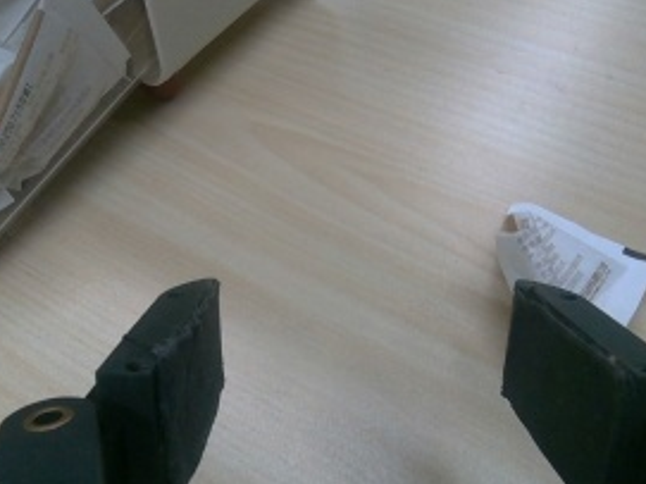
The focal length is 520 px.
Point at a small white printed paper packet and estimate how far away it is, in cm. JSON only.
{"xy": [578, 261], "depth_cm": 15.8}
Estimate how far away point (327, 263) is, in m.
0.167
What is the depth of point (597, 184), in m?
0.191
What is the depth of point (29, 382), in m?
0.141
